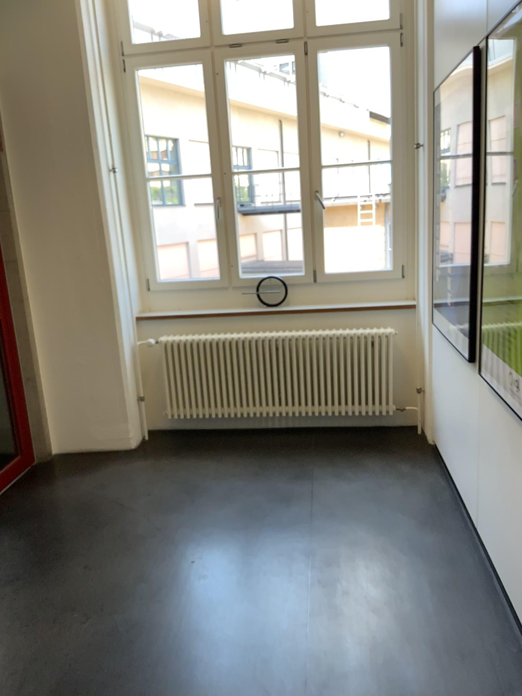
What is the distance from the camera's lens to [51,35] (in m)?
3.46

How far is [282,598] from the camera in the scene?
2381 millimetres

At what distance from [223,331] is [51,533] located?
1.76 meters

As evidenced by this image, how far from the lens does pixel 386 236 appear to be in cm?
409

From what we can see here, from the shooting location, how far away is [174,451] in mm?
3973

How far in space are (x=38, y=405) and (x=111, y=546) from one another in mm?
1412

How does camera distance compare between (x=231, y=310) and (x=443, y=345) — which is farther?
(x=231, y=310)

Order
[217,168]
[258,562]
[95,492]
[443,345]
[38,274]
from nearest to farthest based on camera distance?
[258,562] < [443,345] < [95,492] < [38,274] < [217,168]

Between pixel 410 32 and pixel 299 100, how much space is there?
798mm

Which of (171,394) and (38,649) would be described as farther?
(171,394)

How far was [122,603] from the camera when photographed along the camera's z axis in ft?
7.89

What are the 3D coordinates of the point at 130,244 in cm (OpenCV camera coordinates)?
(-92, -68, 415)

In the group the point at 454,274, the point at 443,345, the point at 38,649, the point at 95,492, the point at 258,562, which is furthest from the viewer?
the point at 95,492

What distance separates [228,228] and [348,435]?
168cm

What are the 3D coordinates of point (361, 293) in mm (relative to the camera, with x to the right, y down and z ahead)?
(721, -331, 4117)

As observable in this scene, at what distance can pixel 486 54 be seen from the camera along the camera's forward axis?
1.97 meters

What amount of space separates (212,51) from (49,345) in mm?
2237

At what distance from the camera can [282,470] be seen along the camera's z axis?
3.56 meters

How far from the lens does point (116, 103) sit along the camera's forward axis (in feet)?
12.8

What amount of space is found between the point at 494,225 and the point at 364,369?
1.94 m

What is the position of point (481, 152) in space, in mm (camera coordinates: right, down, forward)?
(821, -698, 2156)

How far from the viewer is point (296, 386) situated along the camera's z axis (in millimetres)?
4047

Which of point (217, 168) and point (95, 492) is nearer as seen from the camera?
point (95, 492)
